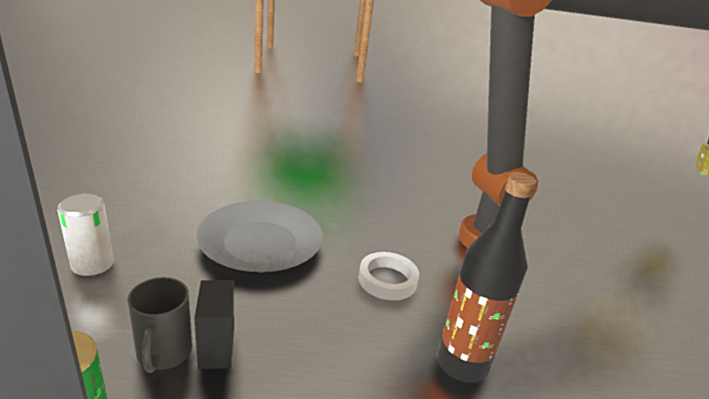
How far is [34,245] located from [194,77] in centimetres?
145.7

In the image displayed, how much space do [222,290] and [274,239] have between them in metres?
0.28

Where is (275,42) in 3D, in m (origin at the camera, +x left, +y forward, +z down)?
(0.362, 2.273, -0.712)

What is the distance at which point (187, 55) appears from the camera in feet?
6.37

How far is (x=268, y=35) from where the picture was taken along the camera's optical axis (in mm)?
2148

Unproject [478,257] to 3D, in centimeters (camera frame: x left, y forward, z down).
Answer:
(-15.0, 62.5, 7.1)

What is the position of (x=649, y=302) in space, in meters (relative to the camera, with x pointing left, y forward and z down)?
(-0.517, 0.917, 0.182)

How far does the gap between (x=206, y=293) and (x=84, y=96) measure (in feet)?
3.60

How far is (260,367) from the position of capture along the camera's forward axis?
67.9 cm

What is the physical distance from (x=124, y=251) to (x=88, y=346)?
13.70 inches

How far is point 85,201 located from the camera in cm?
75.9

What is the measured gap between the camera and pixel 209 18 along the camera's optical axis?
2579 millimetres

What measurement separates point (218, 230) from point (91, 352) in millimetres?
417

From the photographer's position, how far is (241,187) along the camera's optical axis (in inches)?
43.32

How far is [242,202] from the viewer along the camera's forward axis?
3.279 ft

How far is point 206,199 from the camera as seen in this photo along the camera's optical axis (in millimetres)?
1041

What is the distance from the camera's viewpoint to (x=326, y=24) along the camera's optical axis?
8.924ft
